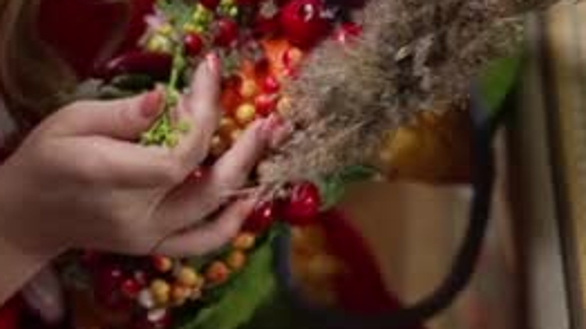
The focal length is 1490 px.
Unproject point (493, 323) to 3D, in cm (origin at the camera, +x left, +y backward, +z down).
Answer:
(-15, -114, 12)

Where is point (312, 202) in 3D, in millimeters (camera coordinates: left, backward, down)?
(-8, -662, 17)

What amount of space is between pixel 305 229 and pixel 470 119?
131 millimetres

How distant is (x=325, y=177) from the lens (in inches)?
25.9

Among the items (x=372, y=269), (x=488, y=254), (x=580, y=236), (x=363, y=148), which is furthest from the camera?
(x=488, y=254)

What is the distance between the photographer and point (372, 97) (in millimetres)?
621

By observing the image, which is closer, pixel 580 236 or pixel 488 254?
pixel 580 236

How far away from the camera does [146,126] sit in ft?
2.12

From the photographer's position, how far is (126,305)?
73 centimetres

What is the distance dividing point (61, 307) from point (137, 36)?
0.15 metres

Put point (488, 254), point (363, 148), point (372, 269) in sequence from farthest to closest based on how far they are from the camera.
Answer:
1. point (488, 254)
2. point (372, 269)
3. point (363, 148)

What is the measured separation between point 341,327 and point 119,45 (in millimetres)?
213

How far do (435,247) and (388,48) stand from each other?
703mm

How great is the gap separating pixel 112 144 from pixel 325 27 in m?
0.11

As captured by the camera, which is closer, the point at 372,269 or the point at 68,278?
the point at 68,278

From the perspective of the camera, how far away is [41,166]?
66 cm

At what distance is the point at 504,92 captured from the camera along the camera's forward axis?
0.86m

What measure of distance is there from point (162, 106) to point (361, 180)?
110 millimetres

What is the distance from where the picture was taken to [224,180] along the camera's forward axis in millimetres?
644

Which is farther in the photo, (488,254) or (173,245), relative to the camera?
(488,254)

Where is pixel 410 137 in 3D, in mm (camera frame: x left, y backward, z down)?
(-62, -793, -14)

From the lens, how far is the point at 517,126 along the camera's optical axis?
87 cm

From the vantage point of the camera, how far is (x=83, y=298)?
2.49 feet
